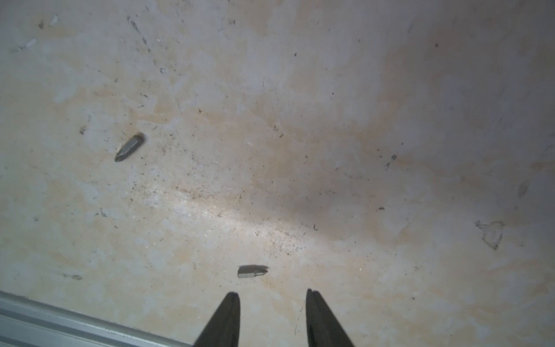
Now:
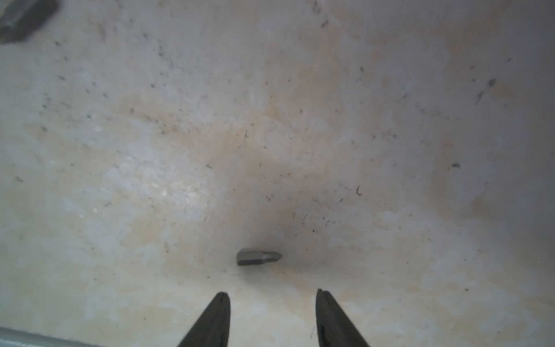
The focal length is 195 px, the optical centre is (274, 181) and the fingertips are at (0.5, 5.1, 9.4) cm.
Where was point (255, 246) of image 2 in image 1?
[249, 264]
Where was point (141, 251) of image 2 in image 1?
[179, 268]
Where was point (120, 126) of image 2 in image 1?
[170, 196]
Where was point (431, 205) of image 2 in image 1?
[369, 235]
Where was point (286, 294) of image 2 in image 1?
[273, 299]
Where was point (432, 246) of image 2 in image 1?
[376, 264]
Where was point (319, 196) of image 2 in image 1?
[289, 231]
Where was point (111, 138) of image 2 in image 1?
[165, 202]
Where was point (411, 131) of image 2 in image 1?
[344, 189]
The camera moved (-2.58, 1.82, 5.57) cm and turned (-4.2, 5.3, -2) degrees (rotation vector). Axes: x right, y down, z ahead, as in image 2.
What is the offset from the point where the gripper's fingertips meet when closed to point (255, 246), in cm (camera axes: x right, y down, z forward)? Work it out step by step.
Same point in image 1: (249, 264)
Lens distortion: small
Without the rotation = (249, 264) rotated by (4.2, -5.3, 2) degrees = (229, 248)
Disparity in x = 229 - 255 = -26 px
Pixels from centre = 229 - 274 = -45 px
Depth = (focal length * move right - pixels from centre * move ahead) / disparity = (195 * (-2.58) - (-45) * 5.57) / (-26) = (-503.1 - (-250.65)) / (-26) = -252.45 / (-26) = 9.7 cm
Right of the camera ~ -0.9 cm
Down from the camera ~ 3.0 cm
From the fingertips = (right, down, depth) - fingertips = (-0.9, 3.0, 9.7) - (0.5, 5.1, 9.4) = (-1.4, -2.1, 0.3) cm
Is that point where the fingertips would close? maybe
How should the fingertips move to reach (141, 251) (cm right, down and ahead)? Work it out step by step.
Same point in image 1: (179, 268)
Lens distortion: small
Without the rotation = (179, 268) rotated by (4.2, -5.3, 2) degrees = (156, 252)
Disparity in x = 156 - 141 = 15 px
Pixels from centre = 156 - 274 = -118 px
Depth = (focal length * move right - pixels from centre * move ahead) / disparity = (195 * (-2.58) - (-118) * 5.57) / 15 = (-503.1 - (-657.26)) / 15 = 154.16 / 15 = 10.3 cm
Right of the camera ~ -7.0 cm
Down from the camera ~ 3.5 cm
From the fingertips = (right, down, depth) - fingertips = (-7.0, 3.5, 10.3) - (0.5, 5.1, 9.4) = (-7.5, -1.6, 0.9) cm
Is that point where the fingertips would close? no
